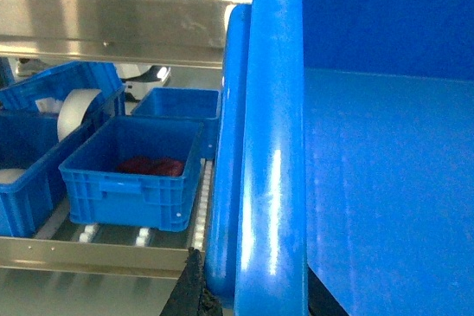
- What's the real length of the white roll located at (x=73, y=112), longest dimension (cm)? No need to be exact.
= 19
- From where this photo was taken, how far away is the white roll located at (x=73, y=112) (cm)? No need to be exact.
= 117
